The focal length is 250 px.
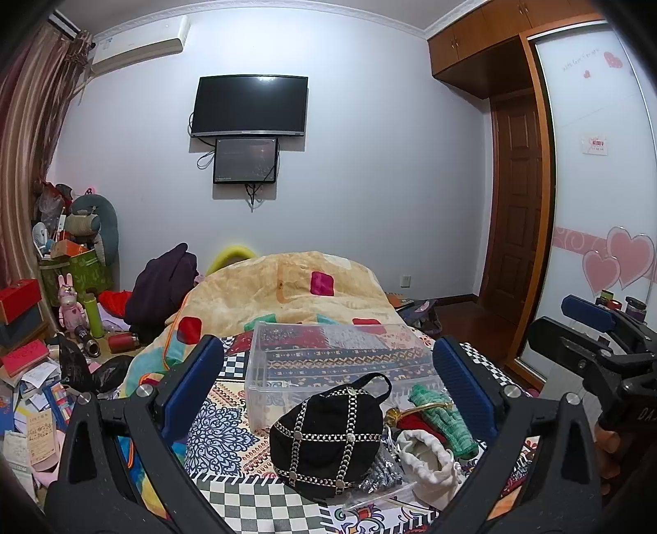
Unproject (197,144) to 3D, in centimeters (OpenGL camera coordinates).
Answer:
(-85.3, 78.6, -134.3)

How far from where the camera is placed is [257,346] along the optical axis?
349mm

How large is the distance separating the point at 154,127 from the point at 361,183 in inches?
60.50

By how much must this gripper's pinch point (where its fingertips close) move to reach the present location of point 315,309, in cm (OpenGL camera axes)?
(-4.1, -9.5, -60.1)

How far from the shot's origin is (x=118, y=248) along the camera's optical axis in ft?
4.39

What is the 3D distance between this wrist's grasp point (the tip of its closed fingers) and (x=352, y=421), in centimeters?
13.4

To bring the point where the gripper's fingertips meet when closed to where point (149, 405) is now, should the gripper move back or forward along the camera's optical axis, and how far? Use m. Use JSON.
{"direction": "back", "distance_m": 0.075}

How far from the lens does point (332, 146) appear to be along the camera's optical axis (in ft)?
5.19

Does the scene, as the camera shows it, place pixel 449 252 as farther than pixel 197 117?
Yes

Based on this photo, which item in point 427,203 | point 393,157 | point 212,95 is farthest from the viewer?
point 427,203

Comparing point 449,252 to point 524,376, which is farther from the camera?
point 449,252

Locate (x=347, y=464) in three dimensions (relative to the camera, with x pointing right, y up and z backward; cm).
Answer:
(1.6, -17.8, -17.4)

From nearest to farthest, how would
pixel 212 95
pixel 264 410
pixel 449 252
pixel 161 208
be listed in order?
pixel 264 410, pixel 212 95, pixel 161 208, pixel 449 252

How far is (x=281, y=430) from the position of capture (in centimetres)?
20.0

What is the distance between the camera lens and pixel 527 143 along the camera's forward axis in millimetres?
1435

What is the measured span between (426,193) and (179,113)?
76.12 inches

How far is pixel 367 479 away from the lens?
171 mm

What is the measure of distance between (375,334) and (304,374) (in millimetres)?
145

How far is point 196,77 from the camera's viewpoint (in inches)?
46.95

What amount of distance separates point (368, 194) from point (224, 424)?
66.81 inches

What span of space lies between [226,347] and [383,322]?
18.97 inches

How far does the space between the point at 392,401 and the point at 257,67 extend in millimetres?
1923

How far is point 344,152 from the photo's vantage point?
1614 mm

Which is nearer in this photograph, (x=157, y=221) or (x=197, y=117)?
(x=197, y=117)

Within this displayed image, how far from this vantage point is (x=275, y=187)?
1561mm

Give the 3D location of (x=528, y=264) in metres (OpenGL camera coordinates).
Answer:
(1.617, 0.010, -1.579)

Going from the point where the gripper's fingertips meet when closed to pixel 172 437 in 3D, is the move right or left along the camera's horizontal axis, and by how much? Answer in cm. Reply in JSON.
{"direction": "left", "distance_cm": 5.1}
